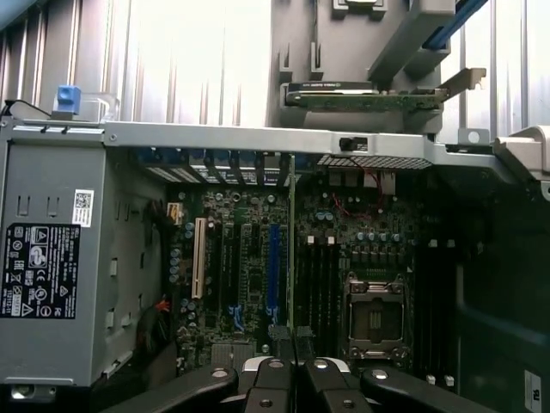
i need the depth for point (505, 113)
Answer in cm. about 42.0 cm
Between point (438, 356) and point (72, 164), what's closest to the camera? point (72, 164)
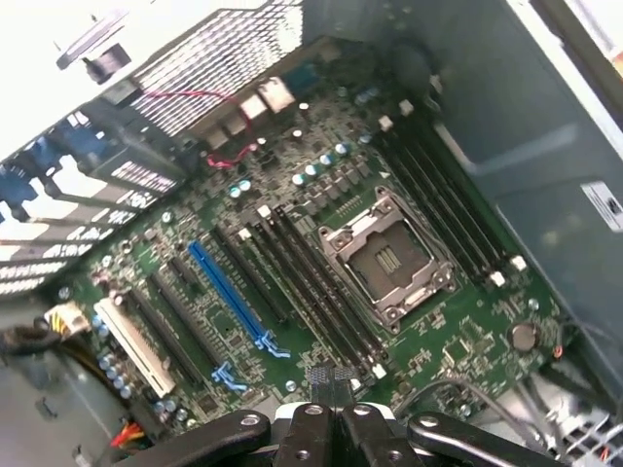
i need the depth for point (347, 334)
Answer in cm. about 30.2 cm
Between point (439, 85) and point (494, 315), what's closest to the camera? point (439, 85)
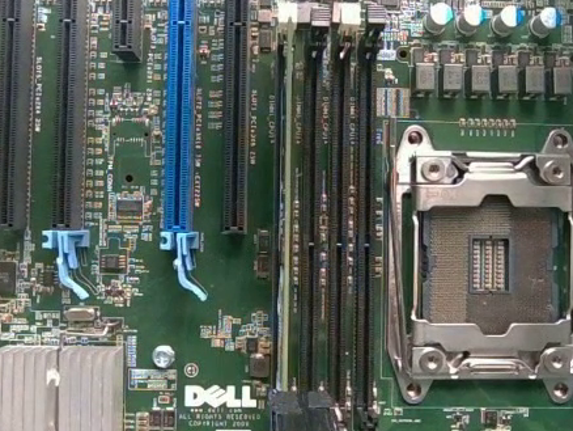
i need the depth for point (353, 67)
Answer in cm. about 19.5 cm
